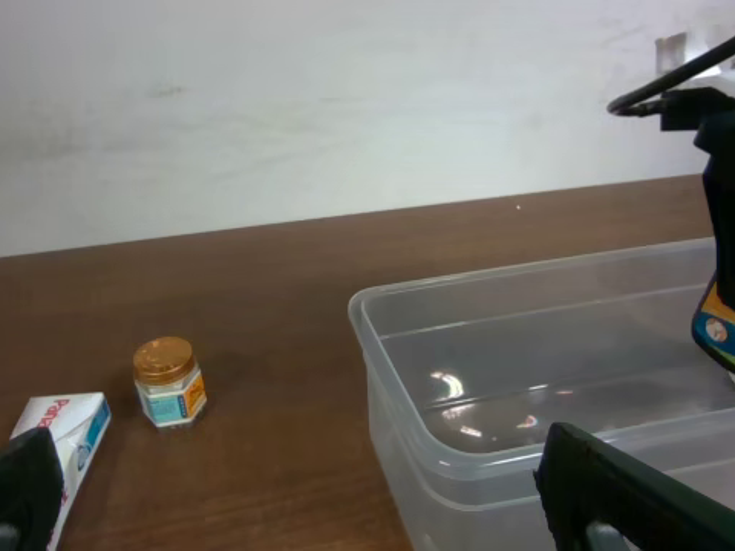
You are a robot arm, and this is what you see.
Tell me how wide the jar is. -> Roughly 0.04 meters.
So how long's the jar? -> Roughly 0.06 meters.
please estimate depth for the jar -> Roughly 0.32 meters.
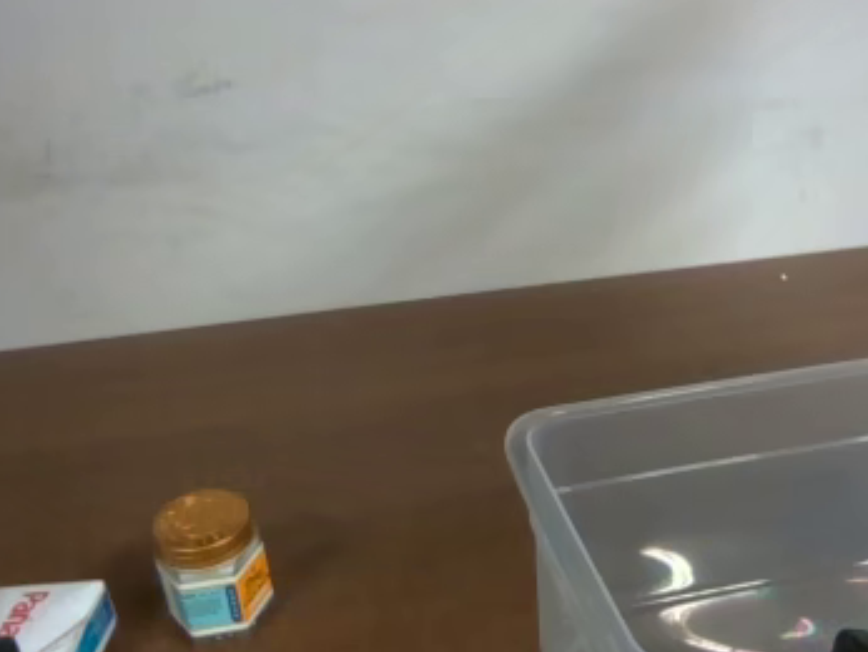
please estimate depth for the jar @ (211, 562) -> Roughly 0.32 meters.
